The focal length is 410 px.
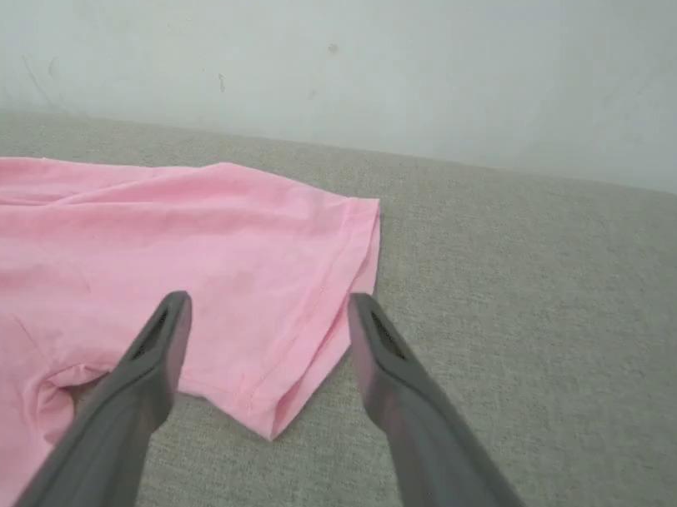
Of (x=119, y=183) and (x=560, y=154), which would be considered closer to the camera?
(x=119, y=183)

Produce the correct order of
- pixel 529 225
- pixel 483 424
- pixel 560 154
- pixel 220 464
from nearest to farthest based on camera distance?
pixel 220 464 → pixel 483 424 → pixel 529 225 → pixel 560 154

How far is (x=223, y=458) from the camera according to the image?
0.160 metres

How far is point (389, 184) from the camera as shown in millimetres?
326

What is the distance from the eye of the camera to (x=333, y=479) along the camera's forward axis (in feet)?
0.533

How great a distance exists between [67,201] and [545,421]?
10.78 inches

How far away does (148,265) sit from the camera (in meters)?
0.208

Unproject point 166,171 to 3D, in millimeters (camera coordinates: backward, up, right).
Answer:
(-258, 54, -113)

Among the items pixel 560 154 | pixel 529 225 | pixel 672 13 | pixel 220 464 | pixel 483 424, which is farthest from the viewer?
pixel 560 154

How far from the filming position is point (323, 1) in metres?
0.399

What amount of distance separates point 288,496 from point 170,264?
12.5cm

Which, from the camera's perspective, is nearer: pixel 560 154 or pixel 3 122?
pixel 3 122

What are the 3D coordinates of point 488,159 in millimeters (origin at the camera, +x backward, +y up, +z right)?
(-503, 107, 167)

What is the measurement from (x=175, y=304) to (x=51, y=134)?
13.48 inches

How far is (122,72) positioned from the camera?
0.471 m

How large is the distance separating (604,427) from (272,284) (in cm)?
16.0

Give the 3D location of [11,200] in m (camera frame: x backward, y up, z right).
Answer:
(-0.223, 0.033, -0.200)

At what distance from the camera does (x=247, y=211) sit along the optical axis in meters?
0.240

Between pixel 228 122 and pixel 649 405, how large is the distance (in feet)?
1.545

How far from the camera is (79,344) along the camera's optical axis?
0.164 metres

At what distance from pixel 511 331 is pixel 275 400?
5.08 inches

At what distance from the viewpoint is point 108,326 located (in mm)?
174
